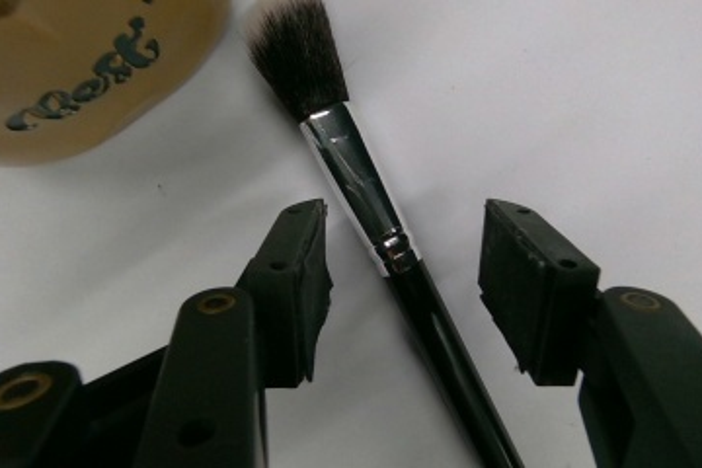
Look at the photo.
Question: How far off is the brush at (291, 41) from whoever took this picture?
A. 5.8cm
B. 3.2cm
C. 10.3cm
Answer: C

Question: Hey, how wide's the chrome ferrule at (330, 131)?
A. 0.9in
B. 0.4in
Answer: B

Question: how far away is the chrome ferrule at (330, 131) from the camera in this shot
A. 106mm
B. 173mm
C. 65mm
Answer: A

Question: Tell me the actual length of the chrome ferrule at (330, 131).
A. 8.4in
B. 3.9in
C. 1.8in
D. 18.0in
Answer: C

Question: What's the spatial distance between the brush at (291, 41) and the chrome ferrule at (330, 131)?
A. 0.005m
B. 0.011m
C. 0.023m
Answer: C

